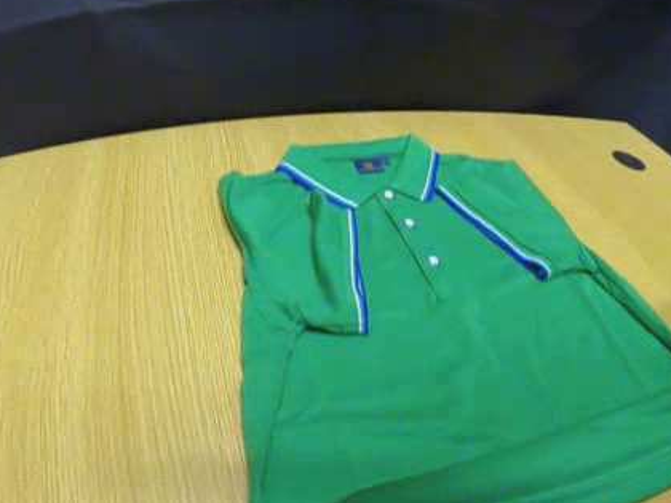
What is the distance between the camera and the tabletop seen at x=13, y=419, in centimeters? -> 26.0 cm
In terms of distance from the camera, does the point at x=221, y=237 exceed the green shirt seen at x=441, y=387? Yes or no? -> yes
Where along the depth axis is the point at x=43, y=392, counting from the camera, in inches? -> 11.0 in
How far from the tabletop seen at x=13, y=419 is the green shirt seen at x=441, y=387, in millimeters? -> 278 mm
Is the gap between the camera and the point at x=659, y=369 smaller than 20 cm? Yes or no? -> no
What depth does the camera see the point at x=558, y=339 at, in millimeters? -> 352 mm
